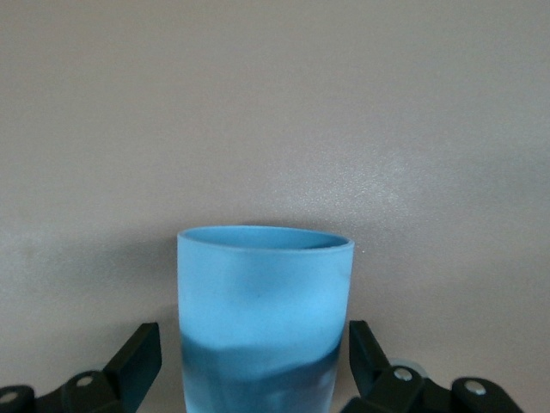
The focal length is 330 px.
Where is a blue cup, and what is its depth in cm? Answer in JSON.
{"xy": [264, 290], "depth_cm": 12.1}
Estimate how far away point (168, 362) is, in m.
0.185
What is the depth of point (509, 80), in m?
0.188
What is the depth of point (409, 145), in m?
0.188
